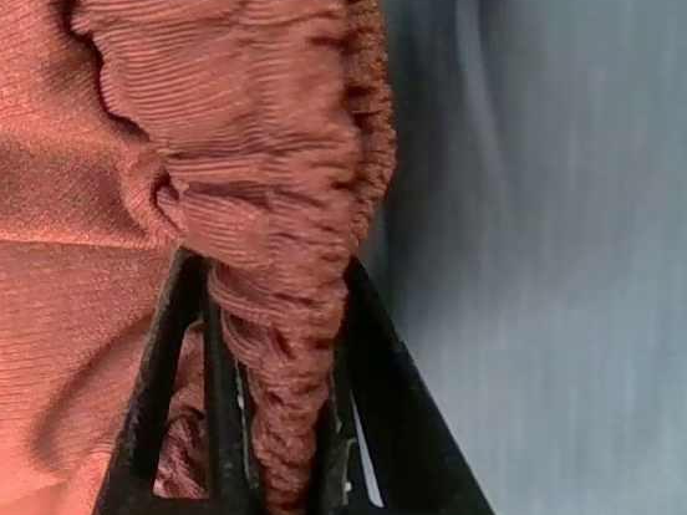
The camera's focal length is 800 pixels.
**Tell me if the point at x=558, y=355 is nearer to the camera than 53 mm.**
no

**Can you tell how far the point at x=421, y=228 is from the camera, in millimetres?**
118 mm

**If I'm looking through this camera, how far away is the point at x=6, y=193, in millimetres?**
119 mm

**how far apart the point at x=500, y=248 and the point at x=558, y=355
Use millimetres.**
19 mm

